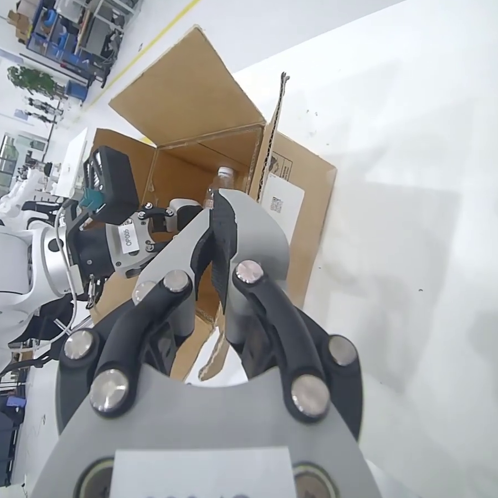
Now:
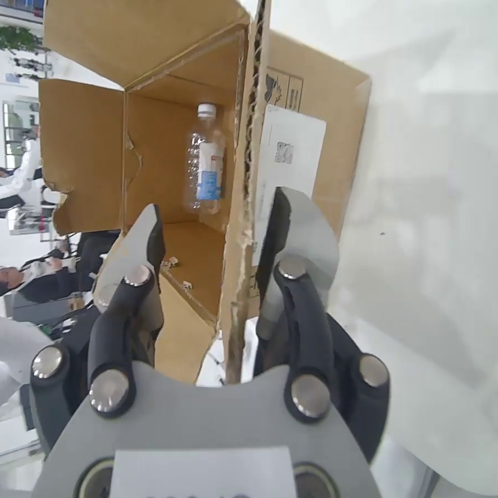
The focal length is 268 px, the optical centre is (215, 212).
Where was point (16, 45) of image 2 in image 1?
[35, 87]
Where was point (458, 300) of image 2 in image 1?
[493, 352]
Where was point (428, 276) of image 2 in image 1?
[464, 330]
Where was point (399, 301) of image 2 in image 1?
[437, 354]
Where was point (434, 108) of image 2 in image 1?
[464, 189]
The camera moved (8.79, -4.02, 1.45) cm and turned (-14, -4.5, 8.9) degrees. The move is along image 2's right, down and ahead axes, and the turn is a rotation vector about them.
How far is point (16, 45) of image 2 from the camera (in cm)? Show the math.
In image 1: (35, 87)
Lens distortion: too large to triangulate
Depth: about 570.3 cm
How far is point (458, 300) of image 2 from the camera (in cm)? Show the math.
In image 1: (493, 352)
Lens distortion: too large to triangulate
Depth: about 20.5 cm
